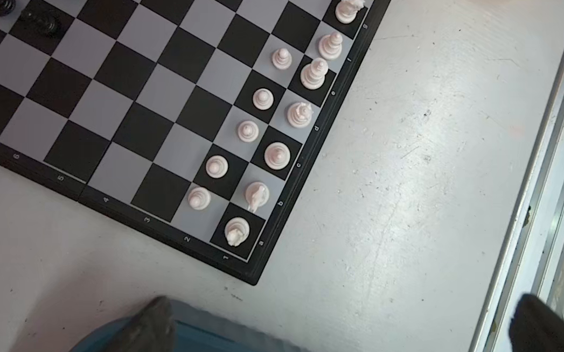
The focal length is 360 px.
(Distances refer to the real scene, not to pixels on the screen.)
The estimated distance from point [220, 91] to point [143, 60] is 61 mm.
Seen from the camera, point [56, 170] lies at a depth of 291 mm.
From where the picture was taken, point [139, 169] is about 293 mm away.
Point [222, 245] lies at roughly 300 mm from the camera.
